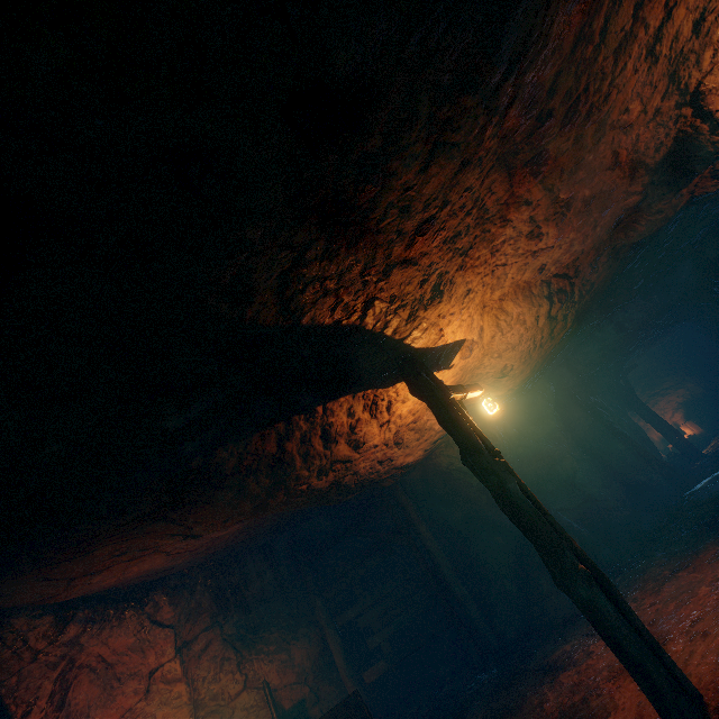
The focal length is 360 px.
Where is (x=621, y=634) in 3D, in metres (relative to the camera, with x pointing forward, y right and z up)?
(3.67, 2.68, -2.81)

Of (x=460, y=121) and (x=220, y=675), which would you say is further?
(x=220, y=675)

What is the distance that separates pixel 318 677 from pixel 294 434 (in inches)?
331

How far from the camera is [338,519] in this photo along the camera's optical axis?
11.2 m

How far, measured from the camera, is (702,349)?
18016 millimetres

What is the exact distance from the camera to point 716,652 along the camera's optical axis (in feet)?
13.0

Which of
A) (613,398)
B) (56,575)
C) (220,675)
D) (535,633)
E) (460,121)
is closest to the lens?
(460,121)

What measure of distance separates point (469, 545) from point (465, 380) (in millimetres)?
5366

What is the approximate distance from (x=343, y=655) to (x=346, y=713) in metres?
2.54

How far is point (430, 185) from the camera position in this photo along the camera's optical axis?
3512mm

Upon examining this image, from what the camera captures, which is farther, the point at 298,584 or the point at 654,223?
the point at 298,584

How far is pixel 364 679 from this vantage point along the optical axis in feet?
29.4

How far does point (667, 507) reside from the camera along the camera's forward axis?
1099 centimetres

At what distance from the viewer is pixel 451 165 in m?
3.51

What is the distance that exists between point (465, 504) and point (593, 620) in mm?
7518

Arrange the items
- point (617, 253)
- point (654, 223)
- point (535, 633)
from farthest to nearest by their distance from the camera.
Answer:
point (535, 633), point (617, 253), point (654, 223)

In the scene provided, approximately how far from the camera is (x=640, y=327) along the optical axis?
489 inches

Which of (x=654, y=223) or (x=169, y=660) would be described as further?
(x=169, y=660)

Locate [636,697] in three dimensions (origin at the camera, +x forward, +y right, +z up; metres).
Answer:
(4.17, 3.21, -3.92)

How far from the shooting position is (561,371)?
1333 cm

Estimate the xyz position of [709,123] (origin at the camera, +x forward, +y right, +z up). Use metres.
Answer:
(5.29, 5.15, 3.48)

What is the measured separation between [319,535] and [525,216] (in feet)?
32.6

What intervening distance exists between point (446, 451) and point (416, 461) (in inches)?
73.7
